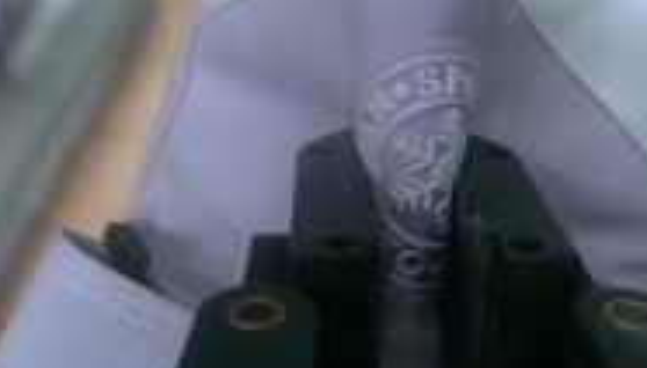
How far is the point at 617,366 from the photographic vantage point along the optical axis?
63mm

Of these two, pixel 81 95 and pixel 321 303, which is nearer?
pixel 321 303

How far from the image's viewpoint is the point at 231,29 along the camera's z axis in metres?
0.114

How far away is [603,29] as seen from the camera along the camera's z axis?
0.343 feet

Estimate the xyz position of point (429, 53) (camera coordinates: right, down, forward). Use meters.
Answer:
(0.012, -0.015, 0.085)

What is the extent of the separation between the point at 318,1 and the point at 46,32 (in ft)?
0.682

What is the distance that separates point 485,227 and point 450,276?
12mm

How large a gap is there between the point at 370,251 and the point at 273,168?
0.211 ft

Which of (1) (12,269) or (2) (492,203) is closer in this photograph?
(2) (492,203)

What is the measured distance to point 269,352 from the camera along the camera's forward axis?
6.6 centimetres

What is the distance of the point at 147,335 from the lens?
0.155 m

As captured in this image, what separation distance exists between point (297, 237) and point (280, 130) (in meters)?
0.053

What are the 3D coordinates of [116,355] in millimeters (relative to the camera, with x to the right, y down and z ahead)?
(-42, 35, 156)

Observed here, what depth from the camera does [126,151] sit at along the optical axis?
27.6 centimetres

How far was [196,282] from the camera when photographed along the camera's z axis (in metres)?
0.164

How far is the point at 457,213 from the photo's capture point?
8.9 centimetres

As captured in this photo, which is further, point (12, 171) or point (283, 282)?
point (12, 171)

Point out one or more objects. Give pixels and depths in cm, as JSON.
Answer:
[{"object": "round logo", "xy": [422, 154], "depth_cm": 8.7}]
